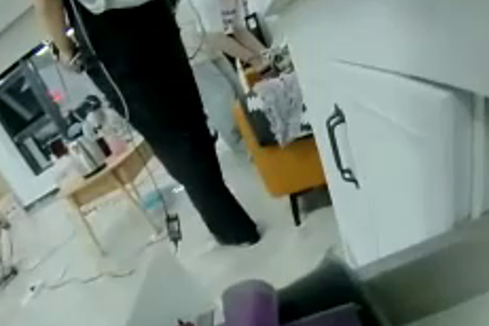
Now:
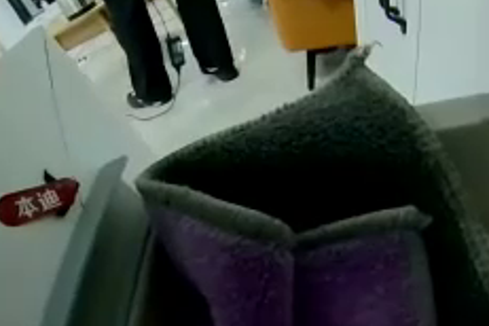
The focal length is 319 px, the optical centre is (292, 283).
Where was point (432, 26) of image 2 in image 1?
[372, 187]
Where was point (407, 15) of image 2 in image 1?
[357, 177]
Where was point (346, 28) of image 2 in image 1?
[316, 172]
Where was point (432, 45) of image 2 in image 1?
[374, 201]
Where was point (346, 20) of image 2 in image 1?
[315, 166]
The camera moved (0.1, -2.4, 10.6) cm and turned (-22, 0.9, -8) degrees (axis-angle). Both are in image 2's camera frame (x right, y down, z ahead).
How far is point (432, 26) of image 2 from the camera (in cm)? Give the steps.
Same point in image 1: (372, 187)
Lens distortion: too large to triangulate
Depth by eye ≈ 22.0 cm
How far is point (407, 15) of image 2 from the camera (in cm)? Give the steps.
Same point in image 1: (357, 177)
Lens distortion: too large to triangulate
Depth by eye ≈ 26.6 cm
